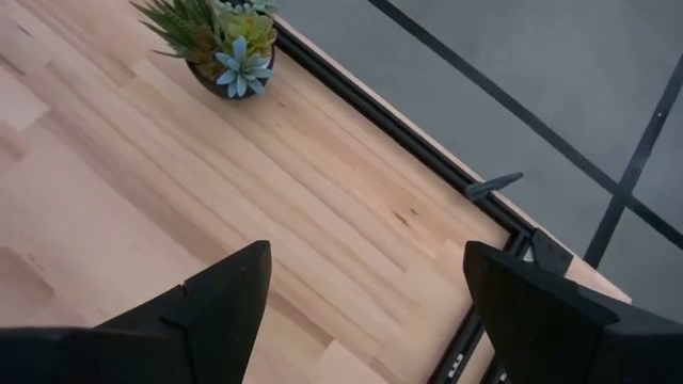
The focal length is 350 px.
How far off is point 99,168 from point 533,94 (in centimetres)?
179.2

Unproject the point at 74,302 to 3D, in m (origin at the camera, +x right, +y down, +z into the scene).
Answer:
(-0.271, 0.109, 0.353)

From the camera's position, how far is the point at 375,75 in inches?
59.77

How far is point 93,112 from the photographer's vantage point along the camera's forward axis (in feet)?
1.349

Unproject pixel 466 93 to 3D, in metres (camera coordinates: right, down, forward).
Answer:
(0.586, -0.469, 1.583)

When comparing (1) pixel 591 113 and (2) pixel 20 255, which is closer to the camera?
(2) pixel 20 255

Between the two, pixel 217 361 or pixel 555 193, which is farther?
pixel 555 193

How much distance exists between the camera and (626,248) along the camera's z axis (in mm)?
1509

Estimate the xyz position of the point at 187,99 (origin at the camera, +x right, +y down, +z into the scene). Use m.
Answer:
(-0.191, -0.122, 0.438)

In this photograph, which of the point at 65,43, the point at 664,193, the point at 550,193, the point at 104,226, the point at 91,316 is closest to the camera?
the point at 91,316

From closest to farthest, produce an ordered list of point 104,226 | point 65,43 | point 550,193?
point 104,226, point 65,43, point 550,193

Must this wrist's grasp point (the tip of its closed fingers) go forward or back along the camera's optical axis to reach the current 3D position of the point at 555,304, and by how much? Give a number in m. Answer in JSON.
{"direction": "back", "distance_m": 0.040}

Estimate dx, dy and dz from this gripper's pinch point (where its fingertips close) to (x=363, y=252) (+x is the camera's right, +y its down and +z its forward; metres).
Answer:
(0.020, 0.050, 0.317)

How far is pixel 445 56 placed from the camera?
1623mm

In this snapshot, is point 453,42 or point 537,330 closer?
point 537,330

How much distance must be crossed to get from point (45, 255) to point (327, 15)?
4.974 ft

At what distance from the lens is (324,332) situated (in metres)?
0.392

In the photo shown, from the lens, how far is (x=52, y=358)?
0.117ft

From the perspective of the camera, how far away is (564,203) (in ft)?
4.942

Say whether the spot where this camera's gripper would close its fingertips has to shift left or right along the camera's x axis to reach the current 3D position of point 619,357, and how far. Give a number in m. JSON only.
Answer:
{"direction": "right", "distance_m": 0.035}

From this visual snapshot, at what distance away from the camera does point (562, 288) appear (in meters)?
0.073

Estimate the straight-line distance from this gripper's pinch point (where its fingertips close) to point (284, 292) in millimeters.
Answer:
309

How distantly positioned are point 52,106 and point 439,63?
1530 millimetres

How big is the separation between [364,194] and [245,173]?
15.0 cm

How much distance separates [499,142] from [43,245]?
1584mm

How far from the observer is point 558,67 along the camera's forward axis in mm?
1719

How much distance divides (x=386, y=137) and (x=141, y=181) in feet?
1.019
